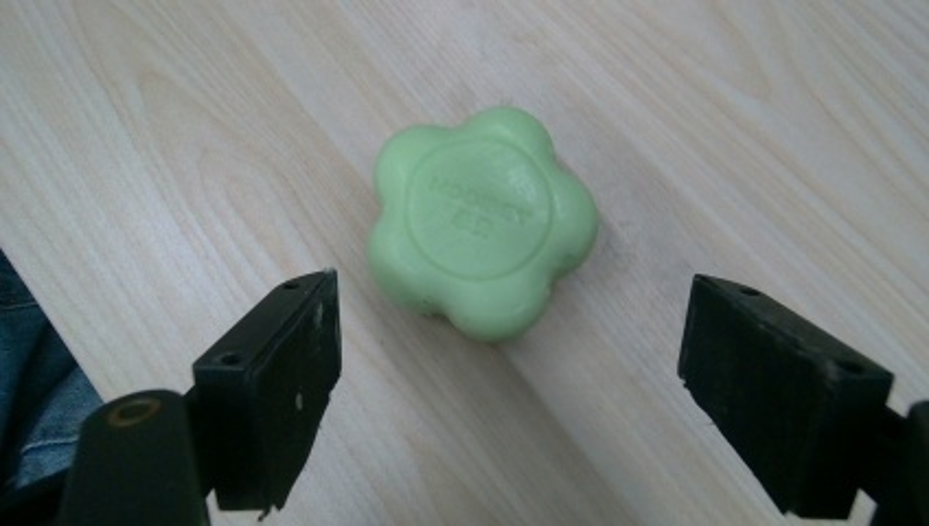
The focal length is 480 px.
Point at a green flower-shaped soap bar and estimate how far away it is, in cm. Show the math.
Pixel: (485, 229)
Endpoints: (378, 165), (576, 264)
Apparent size = √((576 − 378)² + (264 − 165)²) = 221 px
Physical size ≈ 6.0 cm
Depth = focal length × physical size / apparent size = 480 × 6.0 / 221 = 13.0 cm
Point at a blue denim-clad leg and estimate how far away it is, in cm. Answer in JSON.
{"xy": [49, 399], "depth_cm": 26.1}
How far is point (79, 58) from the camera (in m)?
0.168
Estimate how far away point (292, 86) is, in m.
0.169
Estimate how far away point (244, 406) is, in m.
0.063
